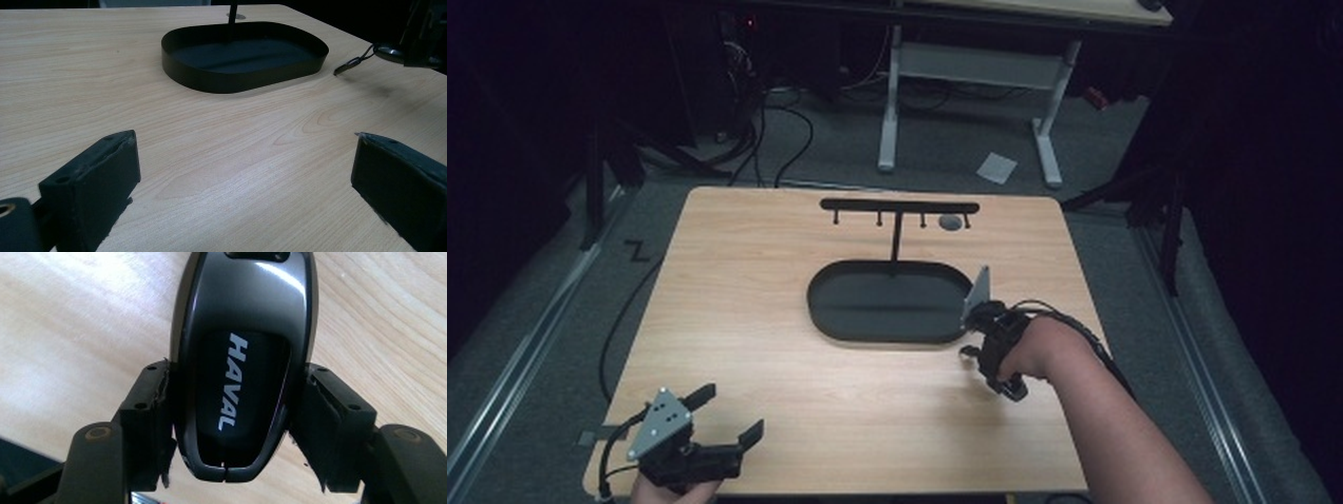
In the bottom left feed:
Prompt: What's the distance to the wooden table at (25, 313) from the camera position? [centimeters] Reply in plain English.
Response: The camera sees the wooden table at (25, 313) at a depth of 13.8 cm.

Prompt: I'm trying to tell which is farther from the camera, the surface at (364, 397) or the glossy black car key fob at (240, 347). Reply in plain English.
Response: Ranking the surface at (364, 397) and the glossy black car key fob at (240, 347) by depth, the farther comes out as the surface at (364, 397).

Prompt: how far away is the surface at (289, 327) from the camera in this shot
[centimeters] Reply in plain English.
Response: The z-distance from the camera to the surface at (289, 327) is 7.3 cm.

Prompt: Which is at less depth: the surface at (407, 262) or the surface at (84, 392)? Reply in plain English.
Response: Between the surface at (84, 392) and the surface at (407, 262), the nearer to the camera turns out to be the surface at (407, 262).

Prompt: What's the camera depth reading for the surface at (355, 358)? [centimeters] Reply in plain English.
Response: From where the picture was taken, the surface at (355, 358) is about 16.2 cm away.

Prompt: Please give distance of the glossy black car key fob at (240, 347) from the wooden table at (25, 313). [centimeters] Reply in plain English.
Response: The direct distance between the glossy black car key fob at (240, 347) and the wooden table at (25, 313) works out to 12.2 cm.

Prompt: Estimate, in the real 3D scene, the distance from the surface at (355, 358) to the surface at (84, 392). [centimeters] Reply in plain English.
Response: Taking depth into account, the surface at (355, 358) and the surface at (84, 392) are 15.3 cm apart.

Prompt: Tell me the distance between the surface at (289, 327) and the surface at (364, 397). [centimeters] Reply in plain English.
Response: The segment joining the surface at (289, 327) and the surface at (364, 397) has a length of 12.6 cm.

